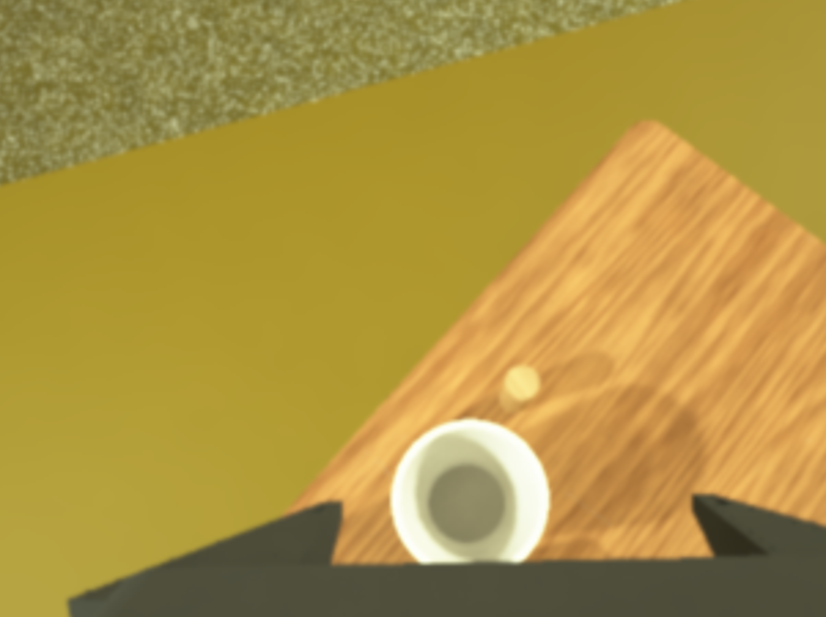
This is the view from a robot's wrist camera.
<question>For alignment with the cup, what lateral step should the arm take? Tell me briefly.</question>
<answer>That's 0.9 centimetres left.</answer>
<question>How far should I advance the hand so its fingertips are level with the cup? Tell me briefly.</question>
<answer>28.9 centimetres more.</answer>
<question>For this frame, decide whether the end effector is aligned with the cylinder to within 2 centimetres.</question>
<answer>No</answer>
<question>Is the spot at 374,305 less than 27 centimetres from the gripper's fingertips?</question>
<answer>No</answer>
